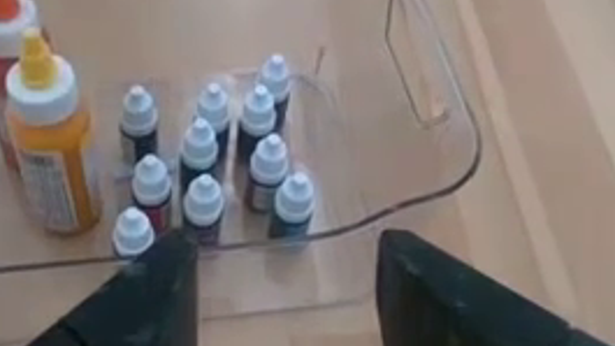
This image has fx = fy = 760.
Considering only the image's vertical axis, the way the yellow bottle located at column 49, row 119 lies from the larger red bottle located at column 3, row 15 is down.
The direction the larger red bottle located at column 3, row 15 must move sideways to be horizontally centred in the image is right.
